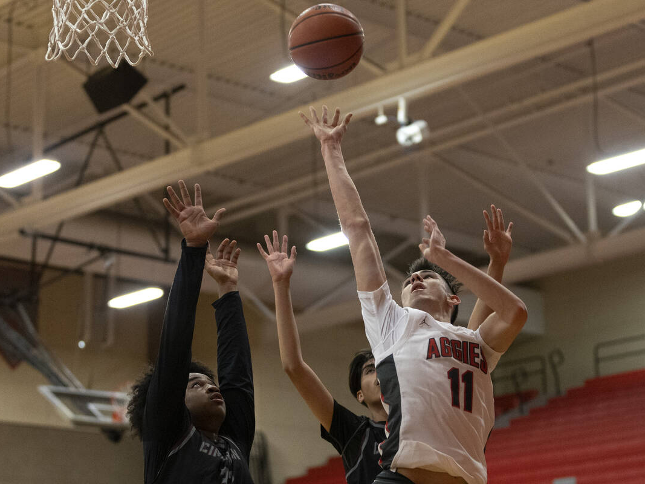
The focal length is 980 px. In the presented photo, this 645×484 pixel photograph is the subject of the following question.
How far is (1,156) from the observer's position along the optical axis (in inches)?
533

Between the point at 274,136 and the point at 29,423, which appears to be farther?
the point at 29,423

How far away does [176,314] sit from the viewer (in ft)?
11.0

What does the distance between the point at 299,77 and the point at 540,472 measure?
5.28 m

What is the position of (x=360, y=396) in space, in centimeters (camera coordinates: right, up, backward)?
(18, -73, -463)

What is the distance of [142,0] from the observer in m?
6.18

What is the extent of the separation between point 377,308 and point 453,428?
0.50 metres

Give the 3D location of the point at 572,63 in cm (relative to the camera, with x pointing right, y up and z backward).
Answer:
(307, 219, -1213)

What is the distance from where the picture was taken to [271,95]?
12377 mm

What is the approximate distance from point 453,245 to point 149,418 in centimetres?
1458

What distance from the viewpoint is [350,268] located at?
16.6 m

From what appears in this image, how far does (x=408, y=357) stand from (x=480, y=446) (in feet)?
1.25

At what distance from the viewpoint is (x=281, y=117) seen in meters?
9.48

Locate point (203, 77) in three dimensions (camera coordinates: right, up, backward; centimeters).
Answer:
(-118, 163, -972)

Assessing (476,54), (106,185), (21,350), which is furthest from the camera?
(21,350)

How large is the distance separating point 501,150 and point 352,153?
2180 millimetres

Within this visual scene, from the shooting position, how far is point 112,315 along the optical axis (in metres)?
16.2

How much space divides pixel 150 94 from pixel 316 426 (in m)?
7.65

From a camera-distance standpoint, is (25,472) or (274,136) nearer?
(274,136)

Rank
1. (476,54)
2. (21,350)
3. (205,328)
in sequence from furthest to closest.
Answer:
(205,328) > (21,350) > (476,54)

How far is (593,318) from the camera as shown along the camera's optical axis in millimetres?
18177

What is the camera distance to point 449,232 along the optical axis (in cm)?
1721

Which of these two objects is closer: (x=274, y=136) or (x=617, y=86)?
(x=274, y=136)
